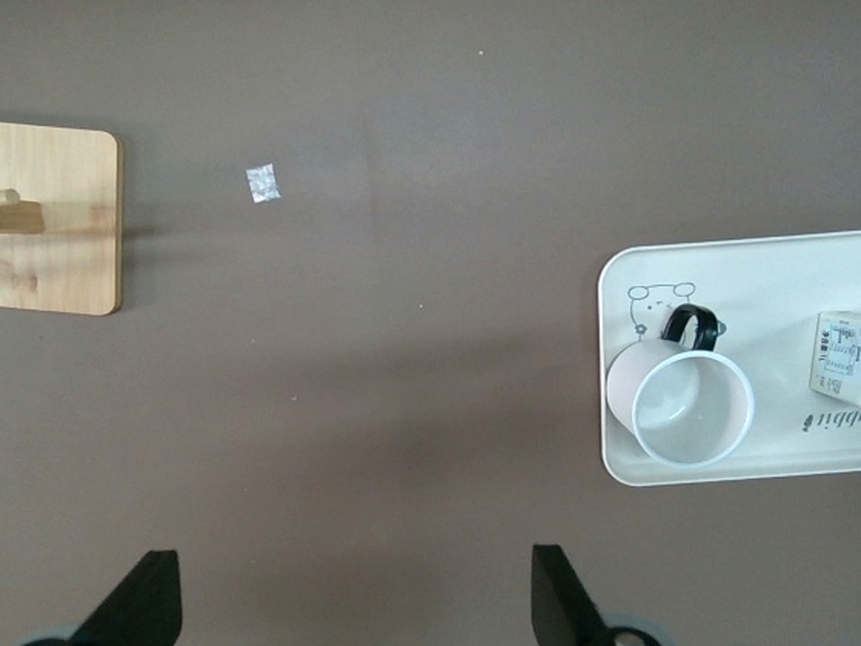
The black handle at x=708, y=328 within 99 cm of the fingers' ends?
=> yes
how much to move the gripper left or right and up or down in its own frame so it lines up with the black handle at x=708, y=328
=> 25.2 cm to the right; 4.2 cm up
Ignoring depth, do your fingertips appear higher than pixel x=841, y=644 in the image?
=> yes
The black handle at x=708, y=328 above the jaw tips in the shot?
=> yes
